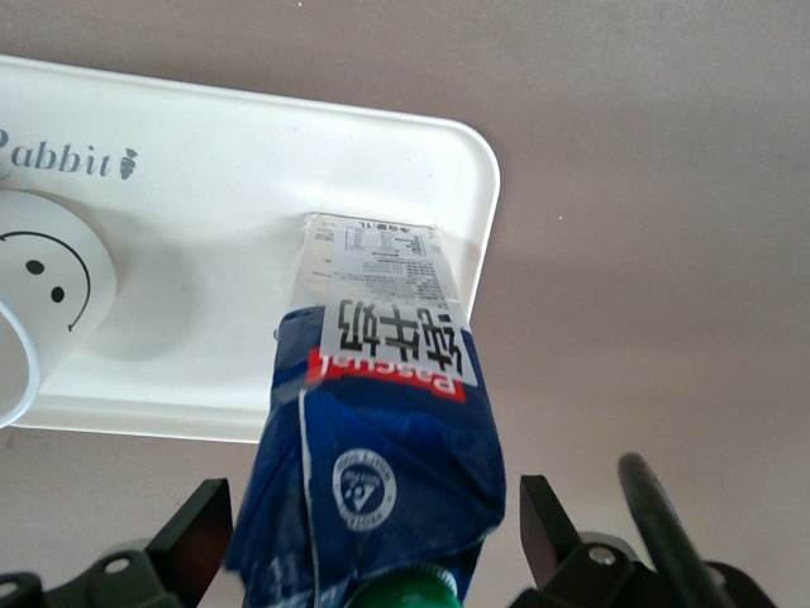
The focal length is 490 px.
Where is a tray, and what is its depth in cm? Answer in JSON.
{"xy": [253, 152], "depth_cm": 25.1}
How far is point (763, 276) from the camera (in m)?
0.309
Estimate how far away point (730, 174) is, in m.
0.277
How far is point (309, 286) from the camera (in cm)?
18.7
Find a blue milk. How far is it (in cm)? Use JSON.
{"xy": [380, 418], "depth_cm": 12.3}
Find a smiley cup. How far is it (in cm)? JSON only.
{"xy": [32, 318], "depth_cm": 20.4}
